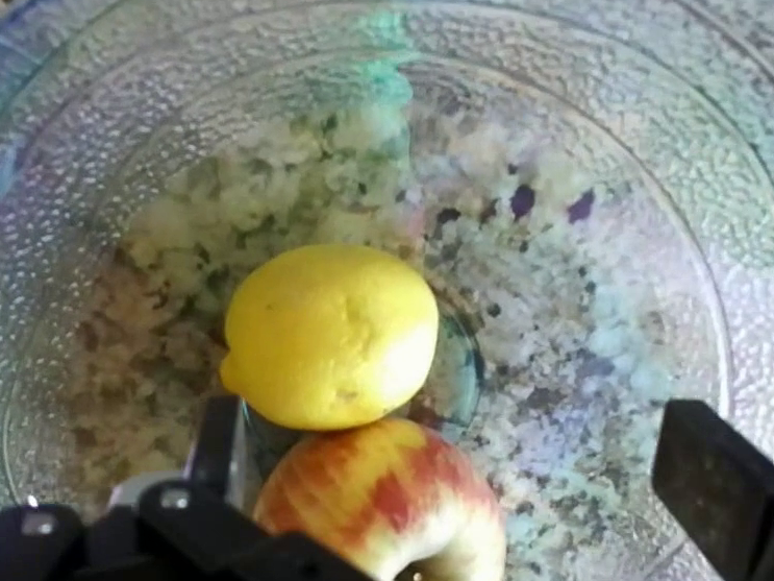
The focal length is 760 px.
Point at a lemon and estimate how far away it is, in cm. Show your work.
Pixel: (331, 323)
Endpoints: (225, 325), (435, 349)
Apparent span = sqrt((435 - 225)**2 + (349 - 325)**2) = 211 px
Actual span ~ 6.4 cm
Depth = focal length * actual span / apparent span = 760 * 6.4 / 211 = 23.1 cm
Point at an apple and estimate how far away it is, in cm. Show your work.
Pixel: (373, 488)
Endpoints: (289, 452), (506, 554)
Apparent span = sqrt((506 - 289)**2 + (554 - 452)**2) = 240 px
Actual span ~ 7.4 cm
Depth = focal length * actual span / apparent span = 760 * 7.4 / 240 = 23.4 cm
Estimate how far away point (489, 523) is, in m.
0.233
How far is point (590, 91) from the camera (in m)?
0.210
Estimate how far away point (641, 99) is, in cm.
20.6
